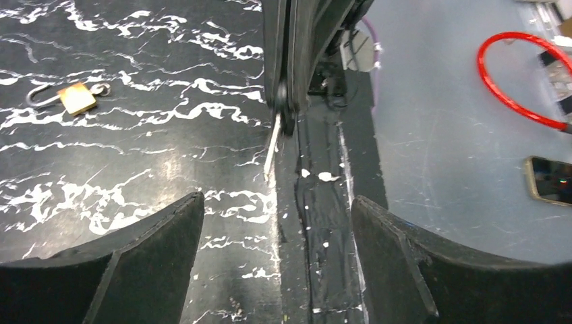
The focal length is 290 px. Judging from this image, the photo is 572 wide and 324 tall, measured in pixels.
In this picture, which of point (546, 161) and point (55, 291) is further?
point (546, 161)

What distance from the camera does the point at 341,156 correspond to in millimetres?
416

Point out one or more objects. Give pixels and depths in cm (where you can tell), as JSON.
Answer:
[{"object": "grey floor", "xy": [438, 135], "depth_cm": 46.1}, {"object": "key", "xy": [272, 145]}, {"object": "red hoop", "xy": [519, 81]}, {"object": "phone", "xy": [550, 179], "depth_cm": 46.4}]

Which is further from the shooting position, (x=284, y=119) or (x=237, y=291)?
(x=237, y=291)

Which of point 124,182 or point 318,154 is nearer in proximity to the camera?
point 124,182

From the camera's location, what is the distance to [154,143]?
371 millimetres

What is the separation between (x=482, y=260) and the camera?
68mm

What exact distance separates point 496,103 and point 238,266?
1.688ft

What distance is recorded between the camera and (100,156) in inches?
13.87

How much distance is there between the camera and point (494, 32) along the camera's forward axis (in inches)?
22.67

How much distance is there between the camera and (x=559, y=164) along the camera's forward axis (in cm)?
47.7

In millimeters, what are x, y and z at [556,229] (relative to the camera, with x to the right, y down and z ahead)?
(424, 99, 443)

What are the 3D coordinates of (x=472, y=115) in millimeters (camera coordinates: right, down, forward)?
(325, -83, 490)

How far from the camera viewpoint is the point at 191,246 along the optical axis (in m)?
0.132

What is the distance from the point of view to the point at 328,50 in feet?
1.517

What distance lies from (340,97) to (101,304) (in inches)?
16.76

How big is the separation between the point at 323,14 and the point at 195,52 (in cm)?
34.7

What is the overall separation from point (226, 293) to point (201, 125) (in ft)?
0.694
